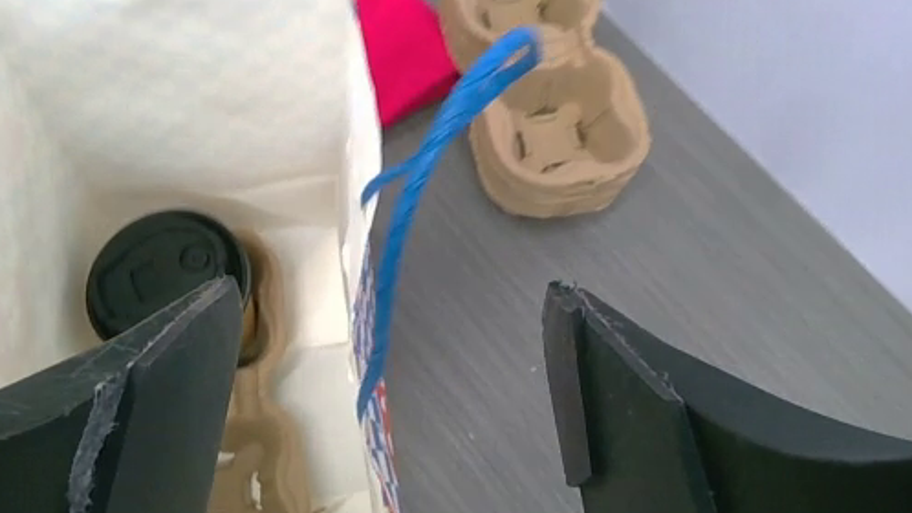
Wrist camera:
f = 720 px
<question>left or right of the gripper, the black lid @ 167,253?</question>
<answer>Left.</answer>
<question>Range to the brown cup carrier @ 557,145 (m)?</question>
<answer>About 0.509 meters.</answer>
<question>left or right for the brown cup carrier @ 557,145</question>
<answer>Right.</answer>
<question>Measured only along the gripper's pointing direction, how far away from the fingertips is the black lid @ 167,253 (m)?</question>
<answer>About 0.150 meters.</answer>
